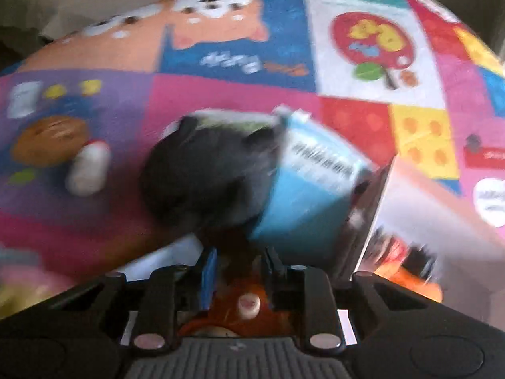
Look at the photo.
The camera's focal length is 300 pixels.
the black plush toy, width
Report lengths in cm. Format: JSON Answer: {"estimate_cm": 8.5}
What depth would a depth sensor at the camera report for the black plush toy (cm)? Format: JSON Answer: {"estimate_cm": 17.6}
